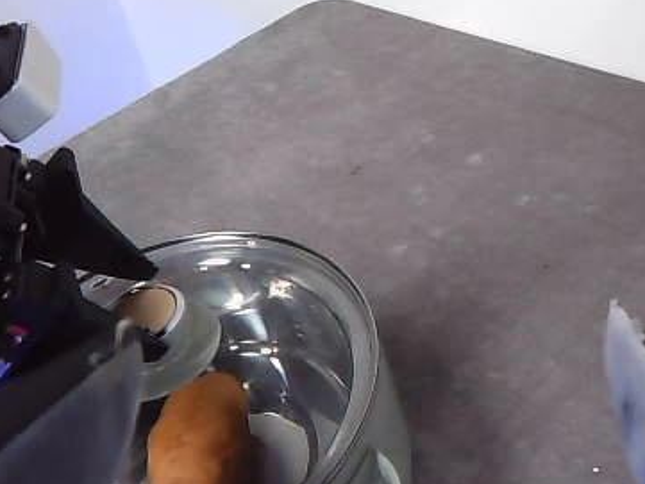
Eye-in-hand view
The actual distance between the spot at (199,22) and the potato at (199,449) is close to 43.3 inches.
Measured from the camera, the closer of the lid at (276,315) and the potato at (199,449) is the potato.
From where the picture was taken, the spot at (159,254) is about 21.4 inches away.
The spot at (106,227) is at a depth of 15.8 inches.
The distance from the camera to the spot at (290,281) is 20.9 inches.
